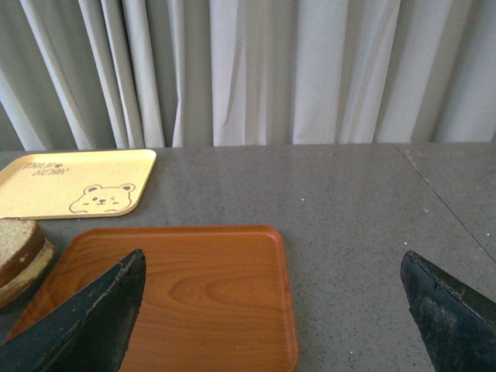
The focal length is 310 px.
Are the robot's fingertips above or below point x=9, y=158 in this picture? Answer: Below.
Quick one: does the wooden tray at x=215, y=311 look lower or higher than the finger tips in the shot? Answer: Lower.
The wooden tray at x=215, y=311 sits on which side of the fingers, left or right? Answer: Left.
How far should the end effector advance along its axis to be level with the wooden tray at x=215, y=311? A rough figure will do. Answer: 16 cm.
